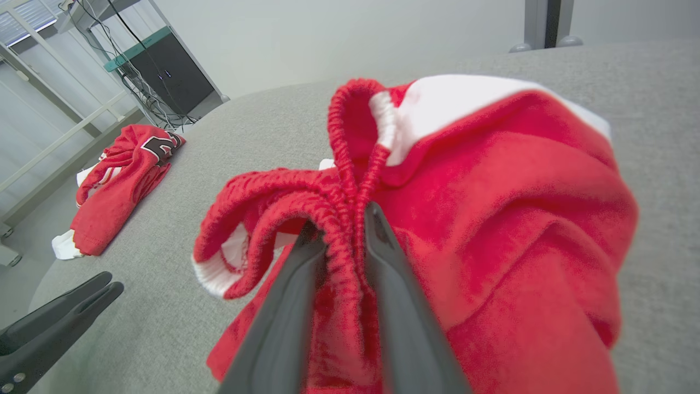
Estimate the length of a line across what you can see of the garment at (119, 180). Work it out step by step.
Physical span ≈ 18.2 cm
Opposite edges: (73, 237), (162, 130)
Span in pixels = √((162 − 73)² + (237 − 130)²) = 139 px
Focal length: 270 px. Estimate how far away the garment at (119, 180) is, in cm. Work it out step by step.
Distance = focal length × physical span / span in pixels = 270 × 18.2 / 139 = 35.4 cm
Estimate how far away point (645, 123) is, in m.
0.147
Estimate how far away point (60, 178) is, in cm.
189.4
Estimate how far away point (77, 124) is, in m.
1.934
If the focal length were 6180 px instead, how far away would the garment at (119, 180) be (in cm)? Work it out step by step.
Distance = focal length × physical span / span in pixels = 6180 × 18.2 / 139 = 809.2 cm
